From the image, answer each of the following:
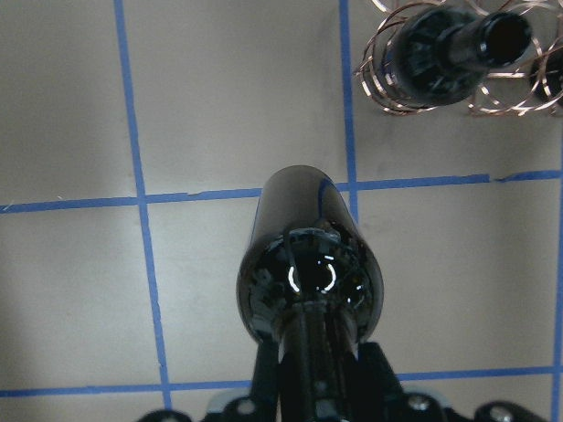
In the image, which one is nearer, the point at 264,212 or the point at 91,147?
the point at 264,212

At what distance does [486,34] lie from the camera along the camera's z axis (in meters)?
0.21

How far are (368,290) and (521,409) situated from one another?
85 millimetres

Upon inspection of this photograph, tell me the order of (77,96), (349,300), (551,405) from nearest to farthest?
(349,300)
(77,96)
(551,405)

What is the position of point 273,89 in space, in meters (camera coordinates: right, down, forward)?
(-0.009, -0.135, 0.465)

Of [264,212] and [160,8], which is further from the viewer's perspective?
[160,8]

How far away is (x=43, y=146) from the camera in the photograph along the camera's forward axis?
491mm

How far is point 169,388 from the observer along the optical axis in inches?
21.18

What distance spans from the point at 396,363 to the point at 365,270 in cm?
38.0

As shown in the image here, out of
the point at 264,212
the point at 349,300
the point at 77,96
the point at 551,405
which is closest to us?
the point at 349,300

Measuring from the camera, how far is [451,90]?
0.984ft

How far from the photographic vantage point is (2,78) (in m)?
0.48

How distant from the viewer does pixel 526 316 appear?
0.49 metres

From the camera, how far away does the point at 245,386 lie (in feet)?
1.74

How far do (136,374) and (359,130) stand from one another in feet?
1.34

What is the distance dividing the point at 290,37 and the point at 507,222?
32.0cm

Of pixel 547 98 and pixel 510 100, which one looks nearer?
pixel 547 98

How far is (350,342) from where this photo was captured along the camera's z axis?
0.488 ft

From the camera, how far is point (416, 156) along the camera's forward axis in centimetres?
47.0

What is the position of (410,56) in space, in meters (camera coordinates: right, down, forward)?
(0.092, -0.110, 0.297)

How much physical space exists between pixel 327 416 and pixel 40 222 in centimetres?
49.8

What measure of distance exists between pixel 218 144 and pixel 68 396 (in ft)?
1.25

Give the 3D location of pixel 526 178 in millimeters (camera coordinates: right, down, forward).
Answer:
(275, -36, 467)
